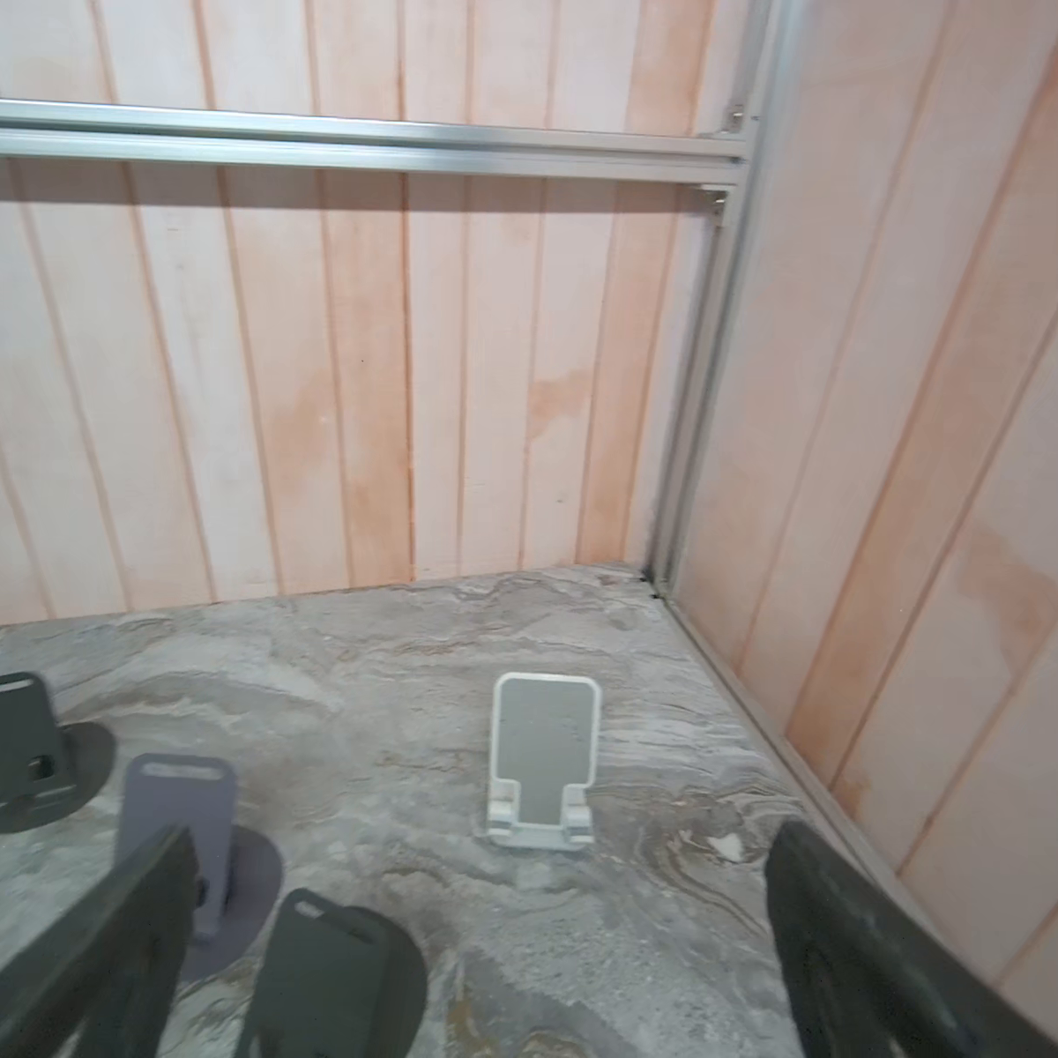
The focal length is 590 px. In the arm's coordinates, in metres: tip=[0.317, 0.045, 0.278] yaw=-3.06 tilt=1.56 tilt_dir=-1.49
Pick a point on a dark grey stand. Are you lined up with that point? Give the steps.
Dark grey stand: pixel (330, 970)
Spot straight below the gripper: below the picture
Gap right in the picture ≈ -0.065 m
Gap up in the picture ≈ 0.090 m
Picture right, in the arm's axes = (cos(yaw), sin(yaw)) = (cos(-3.06), sin(-3.06)) = (-0.997, -0.082)
Picture up, in the arm's axes = (-sin(yaw), cos(yaw)) = (0.082, -0.997)
Move = gap right × picture right + gap up × picture up = -0.065 × (-0.997, -0.082) + 0.090 × (0.082, -0.997) = (0.072, -0.084) m
Goal = tip + move = (0.317, 0.045) + (0.072, -0.084) = (0.389, -0.039) m
Distance to move = √(0.072² + (-0.084)²) = 0.111 m
Lined up (within 0.02 m)? 0.111 ≥ 0.02, so no
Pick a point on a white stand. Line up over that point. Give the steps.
White stand: pixel (542, 762)
Spot straight below the gripper: below the picture
Gap right in the picture ≈ 0.044 m
Gap up in the picture ≈ 0.204 m
Picture right, in the arm's axes = (cos(yaw), sin(yaw)) = (cos(-3.06), sin(-3.06)) = (-0.997, -0.082)
Picture up, in the arm's axes = (-sin(yaw), cos(yaw)) = (0.082, -0.997)
Move = gap right × picture right + gap up × picture up = 0.044 × (-0.997, -0.082) + 0.204 × (0.082, -0.997) = (-0.027, -0.207) m
Goal = tip + move = (0.317, 0.045) + (-0.027, -0.207) = (0.290, -0.162) m
Distance to move = √((-0.027)² + (-0.207)²) = 0.209 m
Already lined up (within 0.02 m)? 0.209 ≥ 0.02, so no
